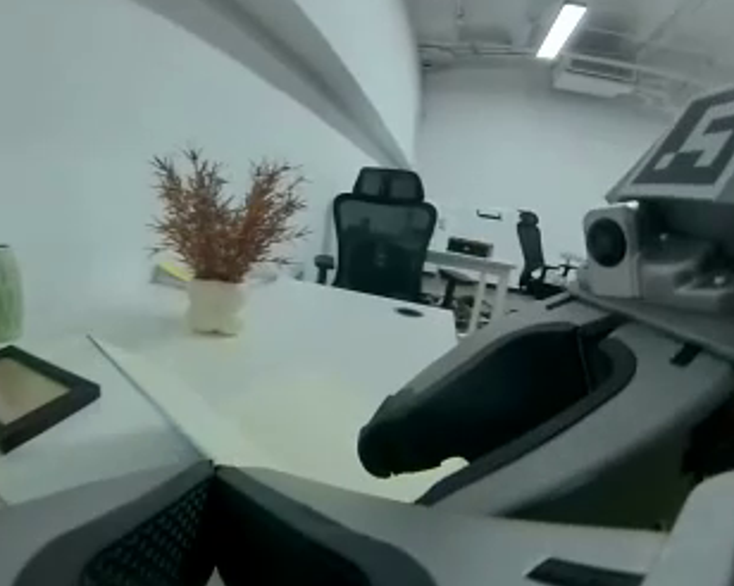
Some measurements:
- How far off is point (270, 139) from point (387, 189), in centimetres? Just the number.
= 84
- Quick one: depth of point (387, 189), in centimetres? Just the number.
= 180
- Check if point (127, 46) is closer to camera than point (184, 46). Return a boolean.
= True
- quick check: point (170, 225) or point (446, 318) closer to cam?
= point (170, 225)
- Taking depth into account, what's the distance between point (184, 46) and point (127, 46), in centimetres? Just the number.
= 17
